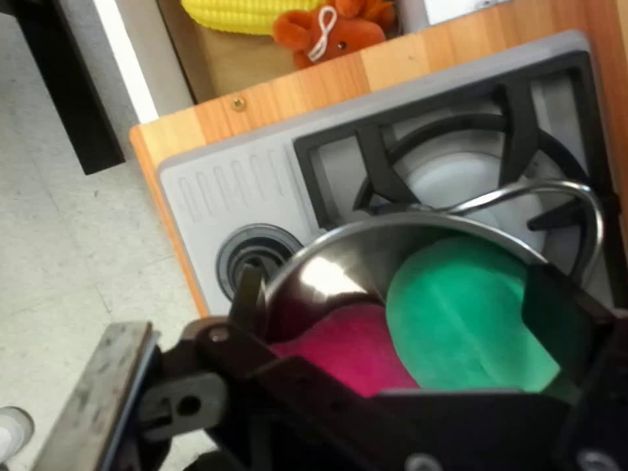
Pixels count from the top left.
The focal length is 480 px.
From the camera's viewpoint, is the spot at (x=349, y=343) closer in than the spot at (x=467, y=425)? nope
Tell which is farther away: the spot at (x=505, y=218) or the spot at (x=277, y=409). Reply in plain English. The spot at (x=505, y=218), it's more distant.
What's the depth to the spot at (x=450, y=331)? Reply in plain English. About 16.8 cm.
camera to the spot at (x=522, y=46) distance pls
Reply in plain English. Maybe 22.0 cm.
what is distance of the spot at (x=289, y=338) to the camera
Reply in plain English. The depth is 20.6 cm.
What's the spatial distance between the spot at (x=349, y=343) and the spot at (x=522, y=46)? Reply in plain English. About 15.7 cm.
